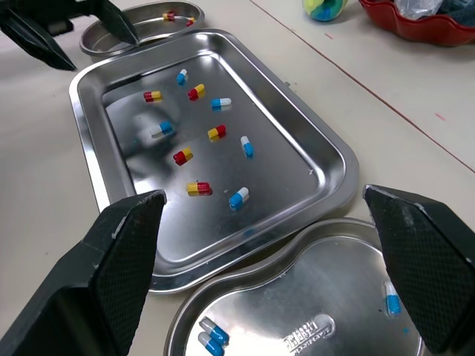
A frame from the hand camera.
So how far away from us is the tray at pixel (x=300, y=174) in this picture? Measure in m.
0.26 metres.
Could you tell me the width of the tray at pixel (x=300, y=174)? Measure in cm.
21 centimetres.
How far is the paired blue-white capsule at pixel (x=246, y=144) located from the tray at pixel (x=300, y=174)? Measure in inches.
2 inches.
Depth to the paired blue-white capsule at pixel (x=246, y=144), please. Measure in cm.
28 centimetres.
